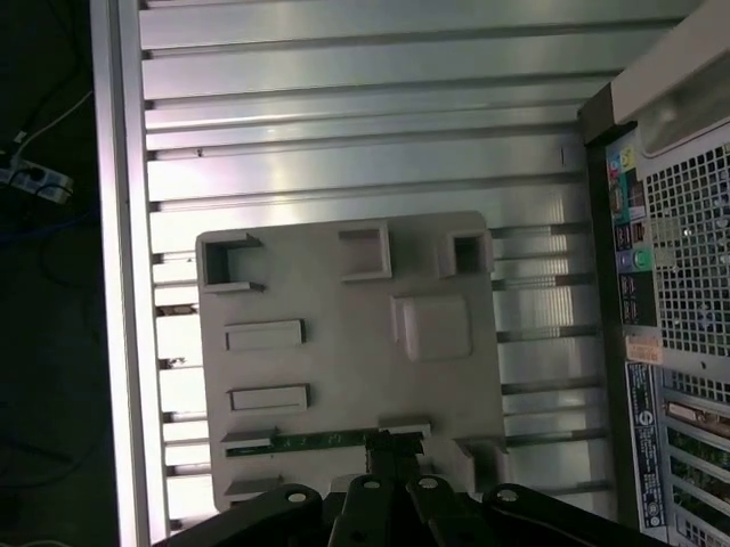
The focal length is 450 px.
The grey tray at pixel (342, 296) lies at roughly 334 millimeters from the camera.
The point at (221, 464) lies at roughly 327 millimeters from the camera.
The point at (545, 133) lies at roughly 351 millimeters from the camera.
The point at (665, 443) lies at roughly 318 millimeters from the camera.
